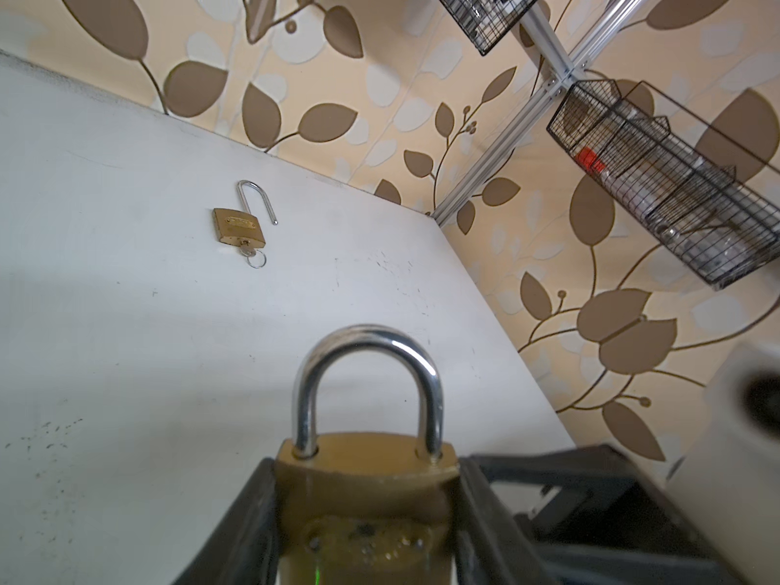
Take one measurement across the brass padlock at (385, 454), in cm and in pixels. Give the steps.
Actual size ≈ 4.6 cm
Endpoints: (278, 454), (455, 454)
Apparent size = 455 − 278 = 177 px
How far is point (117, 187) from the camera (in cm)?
35.4
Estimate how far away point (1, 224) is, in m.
0.267
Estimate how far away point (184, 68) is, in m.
0.473
